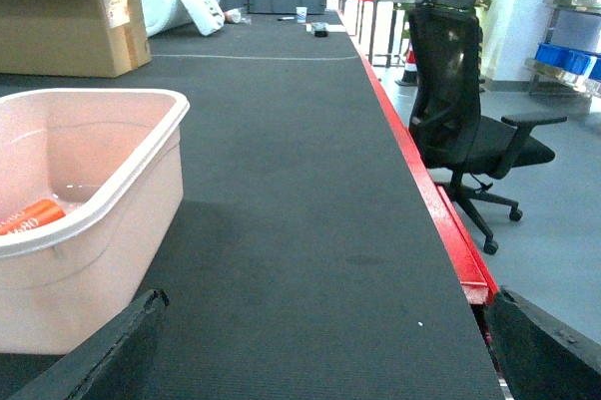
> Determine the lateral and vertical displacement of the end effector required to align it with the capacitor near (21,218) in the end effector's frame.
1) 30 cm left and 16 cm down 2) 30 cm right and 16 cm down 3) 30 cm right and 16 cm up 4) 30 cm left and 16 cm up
1
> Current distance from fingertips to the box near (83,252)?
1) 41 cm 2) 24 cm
2
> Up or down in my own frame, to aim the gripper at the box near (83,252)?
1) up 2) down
2
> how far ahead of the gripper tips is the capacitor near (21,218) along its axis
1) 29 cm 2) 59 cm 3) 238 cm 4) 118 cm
1
